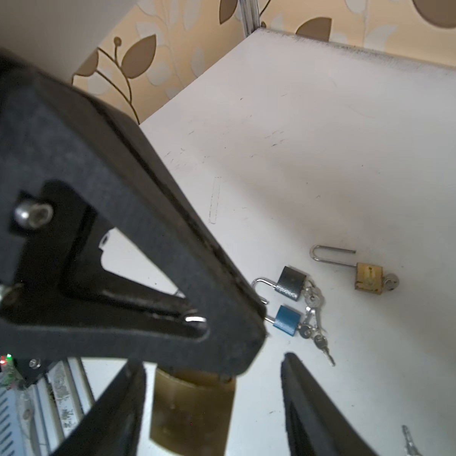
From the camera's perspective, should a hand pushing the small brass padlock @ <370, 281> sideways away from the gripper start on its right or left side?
left

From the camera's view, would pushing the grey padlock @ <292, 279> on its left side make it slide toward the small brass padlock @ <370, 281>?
yes

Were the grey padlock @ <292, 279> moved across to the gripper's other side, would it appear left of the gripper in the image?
yes

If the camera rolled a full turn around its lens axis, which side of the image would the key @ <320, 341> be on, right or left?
right

